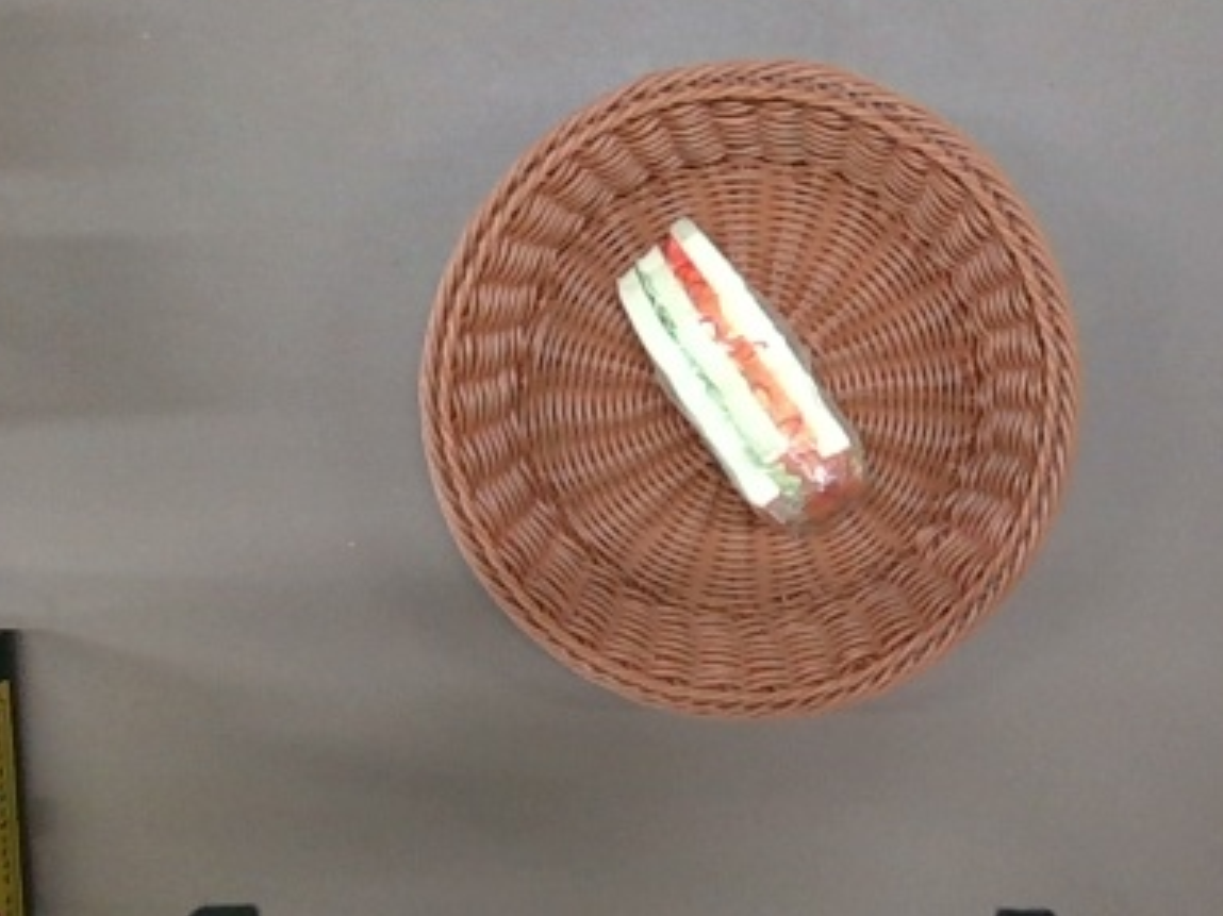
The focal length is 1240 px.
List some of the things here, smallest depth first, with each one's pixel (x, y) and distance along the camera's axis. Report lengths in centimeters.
- wrapped sandwich: [726, 362], 51.1 cm
- round wicker basket: [921, 288], 58.7 cm

